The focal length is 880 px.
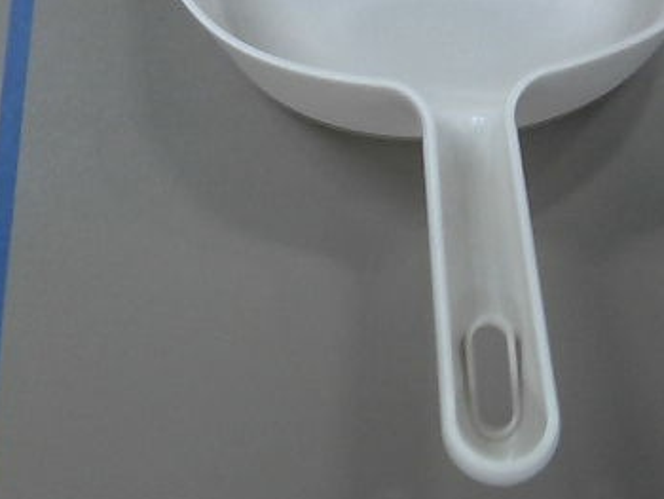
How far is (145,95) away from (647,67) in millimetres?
206

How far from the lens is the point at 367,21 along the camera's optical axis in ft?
1.210

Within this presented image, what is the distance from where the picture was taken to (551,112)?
31.8 cm

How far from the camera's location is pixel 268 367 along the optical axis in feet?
1.099

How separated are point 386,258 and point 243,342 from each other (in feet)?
0.208

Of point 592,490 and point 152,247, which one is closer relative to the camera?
point 592,490

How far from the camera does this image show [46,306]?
350 mm

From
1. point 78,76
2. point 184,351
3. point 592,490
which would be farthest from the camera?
point 78,76

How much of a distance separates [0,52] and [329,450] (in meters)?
0.218

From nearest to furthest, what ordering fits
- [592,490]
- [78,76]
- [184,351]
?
1. [592,490]
2. [184,351]
3. [78,76]

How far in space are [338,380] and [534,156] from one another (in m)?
0.117

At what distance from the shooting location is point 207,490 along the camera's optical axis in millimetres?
324

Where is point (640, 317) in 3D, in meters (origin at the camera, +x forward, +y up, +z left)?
(0.326, -0.026, -0.116)

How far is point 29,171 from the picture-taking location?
36.7cm

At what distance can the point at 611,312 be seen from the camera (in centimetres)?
32.7

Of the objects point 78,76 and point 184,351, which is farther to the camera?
point 78,76

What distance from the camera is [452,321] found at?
0.261m

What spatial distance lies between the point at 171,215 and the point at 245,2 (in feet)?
0.315

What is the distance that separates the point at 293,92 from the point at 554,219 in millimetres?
112

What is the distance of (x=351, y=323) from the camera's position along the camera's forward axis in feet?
1.103

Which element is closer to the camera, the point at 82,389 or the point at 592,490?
the point at 592,490

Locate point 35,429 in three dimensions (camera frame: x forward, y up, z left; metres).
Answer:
(0.337, -0.068, 0.112)

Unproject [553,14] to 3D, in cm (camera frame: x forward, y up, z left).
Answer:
(36.1, 9.7, -9.1)
